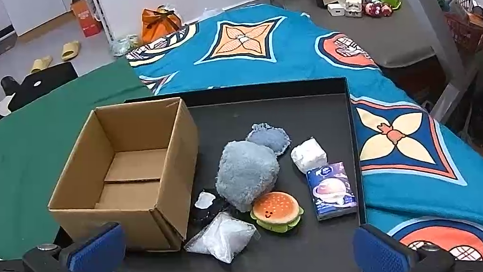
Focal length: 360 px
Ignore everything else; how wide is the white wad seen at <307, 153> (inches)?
Somewhere near 1.7 in.

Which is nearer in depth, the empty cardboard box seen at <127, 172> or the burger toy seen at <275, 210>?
The burger toy, it seems.

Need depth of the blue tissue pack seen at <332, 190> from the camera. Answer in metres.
0.430 m from the camera.

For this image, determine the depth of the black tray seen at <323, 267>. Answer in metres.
The depth is 0.380 m.

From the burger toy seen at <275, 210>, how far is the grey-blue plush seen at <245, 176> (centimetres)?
They're about 5.4 cm apart.

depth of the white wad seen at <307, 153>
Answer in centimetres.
It's about 47.3 cm away.

